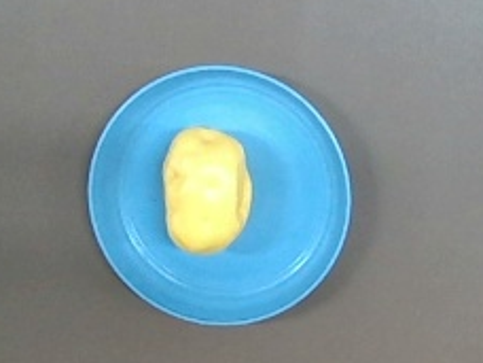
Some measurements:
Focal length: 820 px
(1) With the gripper opened to 8 centimetres, will the blue plate fit between the fingers?
A. No
B. Yes
Solution: A
(2) How far back from the lens is the blue plate?
A. 64.2 centimetres
B. 37.8 centimetres
Solution: A
